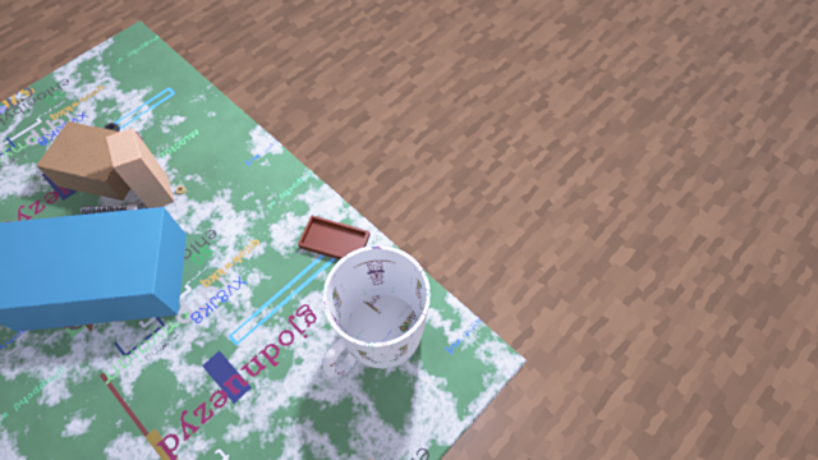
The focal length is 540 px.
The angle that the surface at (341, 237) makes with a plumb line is 89°.
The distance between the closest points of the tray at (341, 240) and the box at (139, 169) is 6.6 inches.
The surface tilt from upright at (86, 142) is 90°.
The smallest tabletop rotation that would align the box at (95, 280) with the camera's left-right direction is 6°.
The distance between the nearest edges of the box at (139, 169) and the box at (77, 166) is 0.4 inches.
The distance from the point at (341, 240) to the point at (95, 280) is 9.9 inches.
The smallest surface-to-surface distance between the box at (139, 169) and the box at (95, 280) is 1.4 inches.
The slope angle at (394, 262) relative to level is 88°.
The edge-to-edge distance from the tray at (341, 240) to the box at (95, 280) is 5.1 inches.
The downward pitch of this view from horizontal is 62°.
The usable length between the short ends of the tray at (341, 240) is 2.6 inches.
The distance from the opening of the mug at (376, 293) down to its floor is 4.0 inches.
